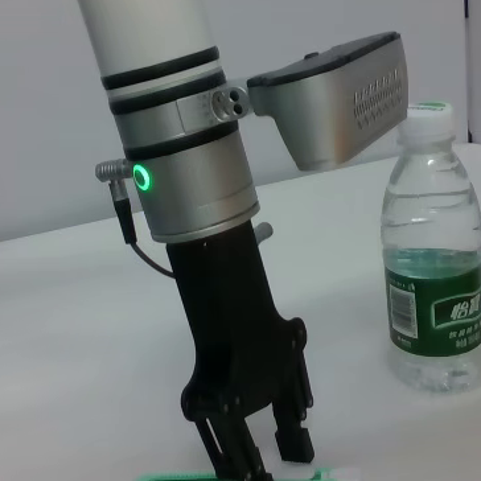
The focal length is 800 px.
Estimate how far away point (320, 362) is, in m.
0.558
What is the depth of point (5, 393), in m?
0.576
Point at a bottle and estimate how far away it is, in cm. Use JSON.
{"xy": [432, 243], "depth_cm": 47.1}
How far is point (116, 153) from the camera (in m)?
0.905
